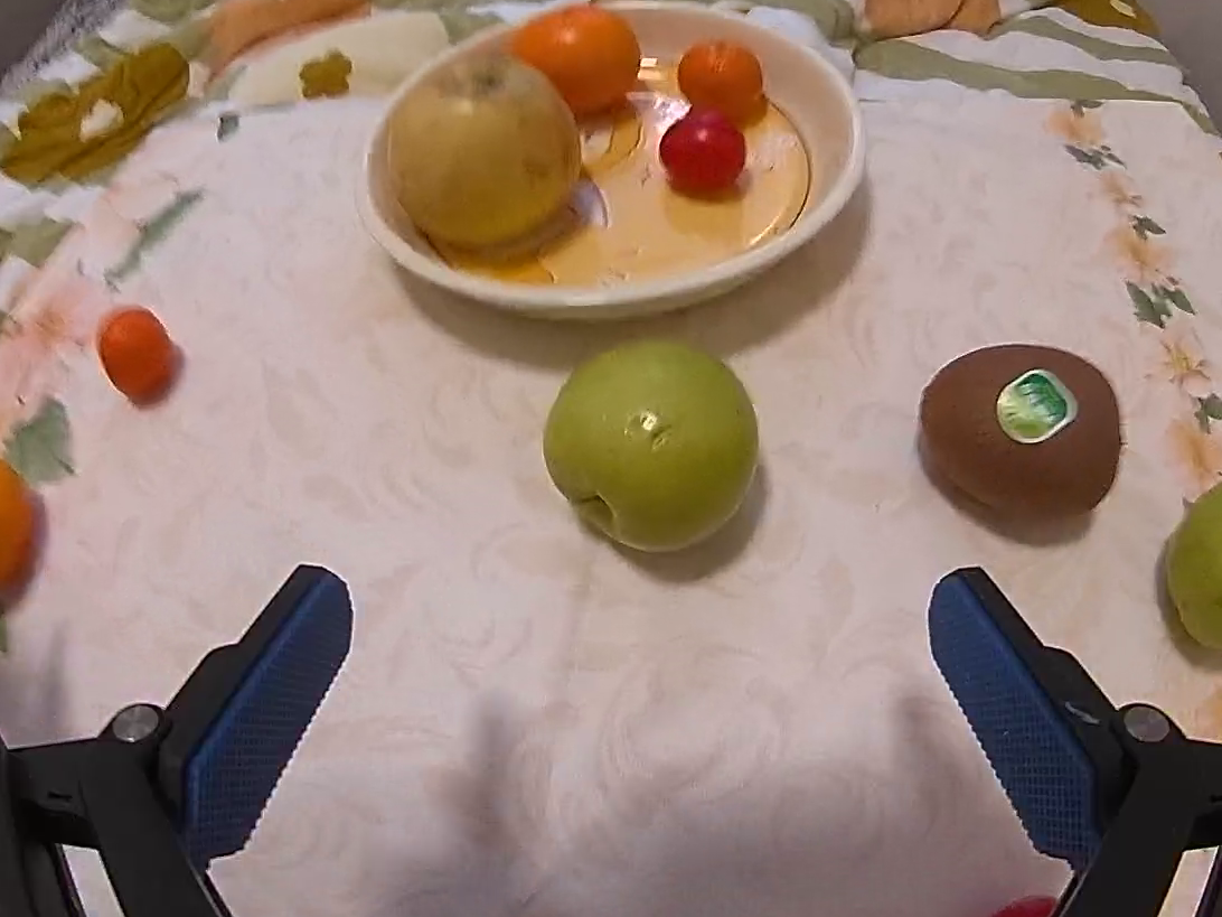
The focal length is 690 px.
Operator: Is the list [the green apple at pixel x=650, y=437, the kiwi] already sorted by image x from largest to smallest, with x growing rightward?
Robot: no
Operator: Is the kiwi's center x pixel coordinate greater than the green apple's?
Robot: yes
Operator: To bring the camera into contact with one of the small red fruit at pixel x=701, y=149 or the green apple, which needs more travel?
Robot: the small red fruit
